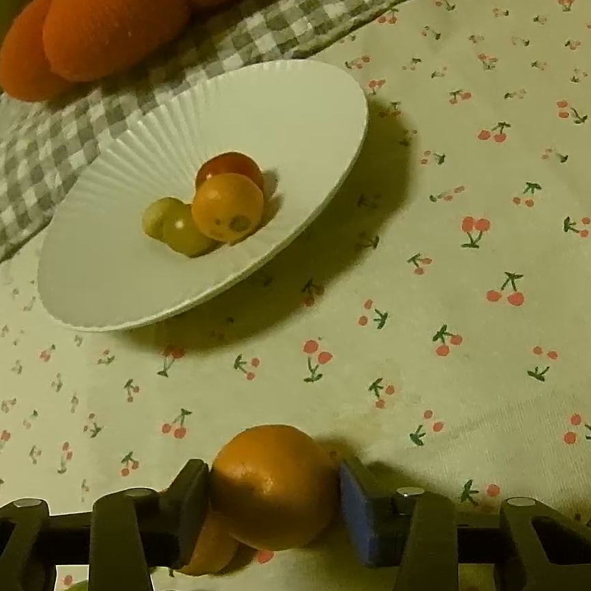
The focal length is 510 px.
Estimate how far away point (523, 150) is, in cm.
20.5
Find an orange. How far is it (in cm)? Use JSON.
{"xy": [273, 485], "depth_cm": 12.8}
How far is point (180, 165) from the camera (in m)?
0.32
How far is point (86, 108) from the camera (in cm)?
39.2
